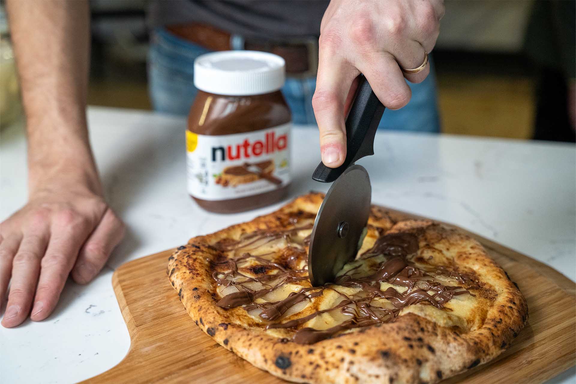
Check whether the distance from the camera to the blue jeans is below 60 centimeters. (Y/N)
N
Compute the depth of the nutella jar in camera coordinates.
77.2 centimeters
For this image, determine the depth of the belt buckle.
95.9 centimeters
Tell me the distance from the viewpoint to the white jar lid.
74.9 centimeters
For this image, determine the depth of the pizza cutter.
65.7 centimeters
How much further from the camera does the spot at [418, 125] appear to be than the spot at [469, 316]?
40.8 centimeters
